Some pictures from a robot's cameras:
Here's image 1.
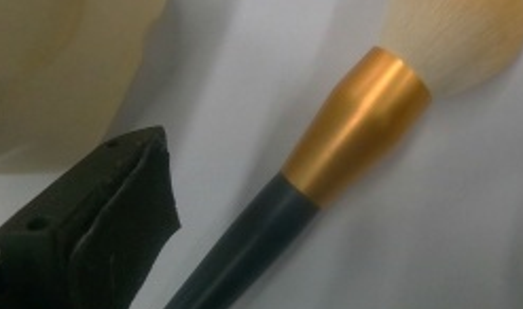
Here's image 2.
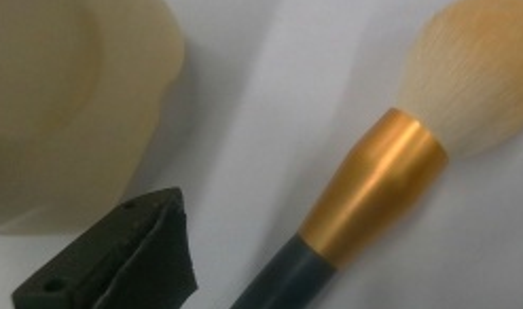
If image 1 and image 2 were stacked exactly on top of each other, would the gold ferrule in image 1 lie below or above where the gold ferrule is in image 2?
above
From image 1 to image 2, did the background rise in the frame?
no
